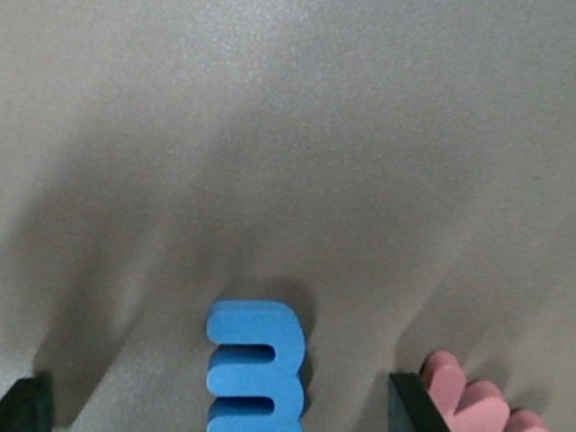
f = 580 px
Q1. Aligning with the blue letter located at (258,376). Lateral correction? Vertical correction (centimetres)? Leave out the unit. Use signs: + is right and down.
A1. (1.1, -1.2)

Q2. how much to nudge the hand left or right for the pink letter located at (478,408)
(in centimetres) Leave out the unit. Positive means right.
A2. 6.6

